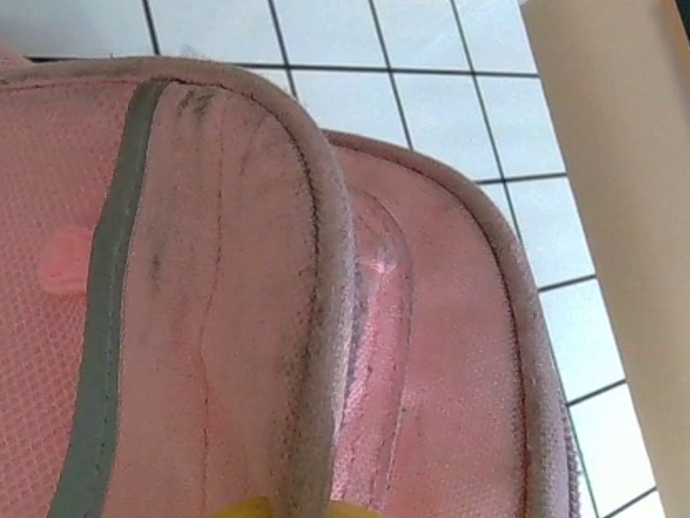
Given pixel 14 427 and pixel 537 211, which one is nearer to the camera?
pixel 14 427

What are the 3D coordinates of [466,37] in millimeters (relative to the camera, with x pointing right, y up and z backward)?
(107, 199, -616)

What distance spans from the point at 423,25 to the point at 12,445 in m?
0.504

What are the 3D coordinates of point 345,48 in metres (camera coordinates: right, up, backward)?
(-0.001, 0.163, -0.522)

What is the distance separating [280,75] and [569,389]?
358mm

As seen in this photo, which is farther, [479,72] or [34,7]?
[479,72]

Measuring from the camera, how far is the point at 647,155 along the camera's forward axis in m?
0.657

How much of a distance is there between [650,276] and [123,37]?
20.67 inches

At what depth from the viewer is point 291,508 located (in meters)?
0.079

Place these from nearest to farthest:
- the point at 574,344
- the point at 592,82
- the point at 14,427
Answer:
the point at 14,427, the point at 574,344, the point at 592,82

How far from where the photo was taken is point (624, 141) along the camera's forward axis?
0.671 metres

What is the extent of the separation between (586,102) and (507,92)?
0.110 metres

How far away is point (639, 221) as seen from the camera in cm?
66.7

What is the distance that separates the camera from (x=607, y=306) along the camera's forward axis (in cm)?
69.5

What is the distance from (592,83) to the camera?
68.8 cm

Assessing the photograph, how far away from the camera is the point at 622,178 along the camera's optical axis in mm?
675

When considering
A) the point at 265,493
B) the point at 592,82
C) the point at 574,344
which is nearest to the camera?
the point at 265,493

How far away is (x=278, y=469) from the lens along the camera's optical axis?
87 mm

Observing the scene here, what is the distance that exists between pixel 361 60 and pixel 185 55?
0.504 feet

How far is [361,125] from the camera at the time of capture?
1.684ft

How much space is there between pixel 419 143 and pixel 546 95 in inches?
9.69

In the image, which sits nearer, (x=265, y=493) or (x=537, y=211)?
(x=265, y=493)

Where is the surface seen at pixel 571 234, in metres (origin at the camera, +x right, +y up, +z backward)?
(0.208, 0.021, -0.637)
